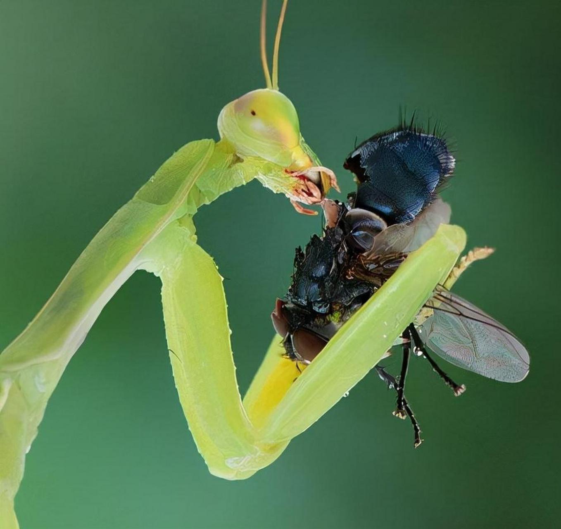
**Question:** Work out how far the blue-black fly seen at (379,253) is from the camera's viewpoint.
**Answer:** I'd estimate 4 cm.

